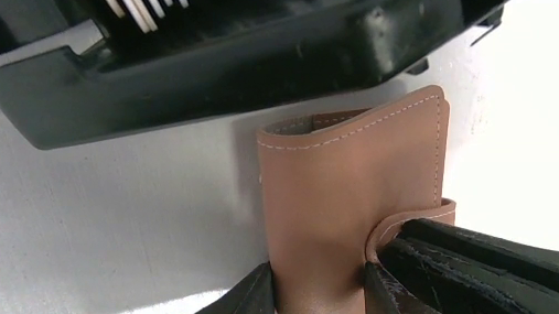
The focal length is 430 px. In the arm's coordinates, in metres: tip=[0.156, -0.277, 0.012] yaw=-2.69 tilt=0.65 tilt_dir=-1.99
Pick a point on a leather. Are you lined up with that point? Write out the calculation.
Leather: pixel (346, 175)
Going straight down, the gripper lands at: (317, 271)
Error right in the picture ~ 0.004 m
Error up in the picture ~ 0.038 m
Picture right, in the arm's axes = (cos(yaw), sin(yaw)) = (cos(-2.69), sin(-2.69)) = (-0.900, -0.436)
Picture up, in the arm's axes = (-sin(yaw), cos(yaw)) = (0.436, -0.900)
Move = error right * picture right + error up * picture up = 0.004 * (-0.900, -0.436) + 0.038 * (0.436, -0.900) = (0.013, -0.036) m
New position = tip + move = (0.156, -0.277) + (0.013, -0.036) = (0.169, -0.313) m
Distance to move = sqrt(0.013**2 + (-0.036)**2) = 0.038 m
Lined up (within 0.02 m)? 0.038 >= 0.02, so no
